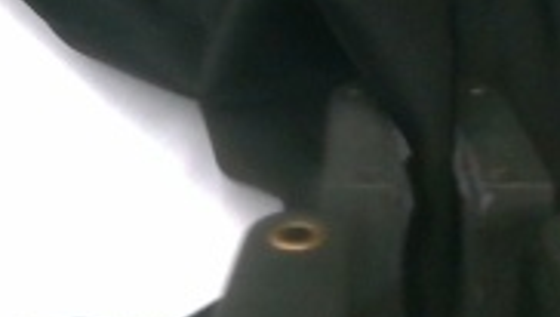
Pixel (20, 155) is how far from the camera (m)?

0.12

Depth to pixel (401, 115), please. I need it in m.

0.09

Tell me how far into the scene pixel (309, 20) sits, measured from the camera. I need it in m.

0.10

